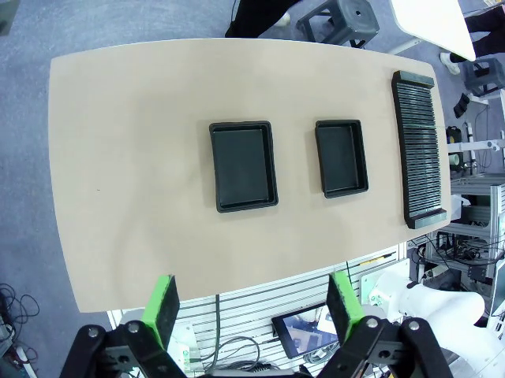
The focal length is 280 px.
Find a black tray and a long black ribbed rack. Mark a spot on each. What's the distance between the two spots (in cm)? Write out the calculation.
Black tray: pixel (242, 149), depth ≈ 63.2 cm
Long black ribbed rack: pixel (423, 210), depth ≈ 78.7 cm
Difference across the image ≈ 58.3 cm
Depth difference = 78.7 - 63.2 = 15.5 cm
Total distance = √(difference across the image² + depth difference²) = √(58.3² + 15.5²) = 60.3 cm
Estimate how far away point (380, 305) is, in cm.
87.9
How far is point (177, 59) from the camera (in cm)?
57.9
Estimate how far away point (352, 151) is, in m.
0.72
